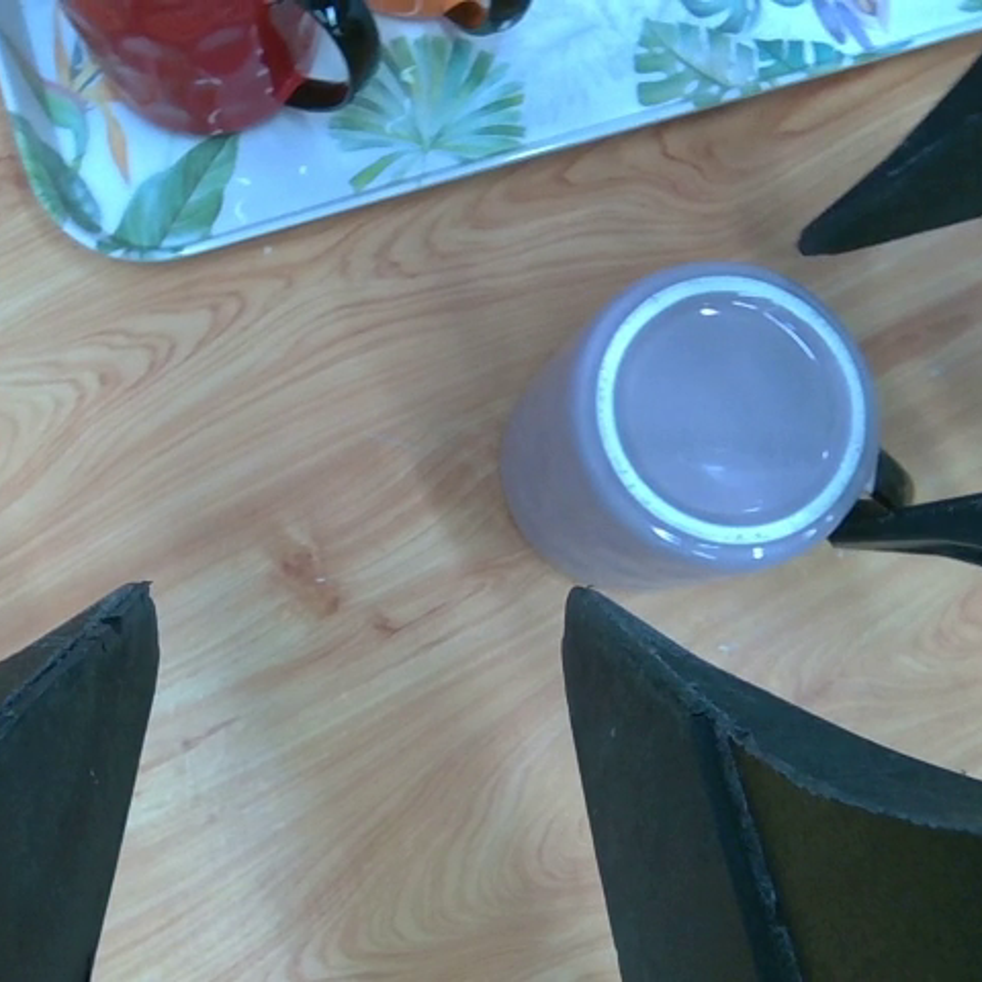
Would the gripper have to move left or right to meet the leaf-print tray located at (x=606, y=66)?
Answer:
right
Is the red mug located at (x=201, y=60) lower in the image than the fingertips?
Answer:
no
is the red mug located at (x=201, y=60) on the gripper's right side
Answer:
no
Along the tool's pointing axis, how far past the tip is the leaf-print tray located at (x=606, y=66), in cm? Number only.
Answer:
24.8
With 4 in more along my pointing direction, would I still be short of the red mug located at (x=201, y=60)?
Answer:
yes
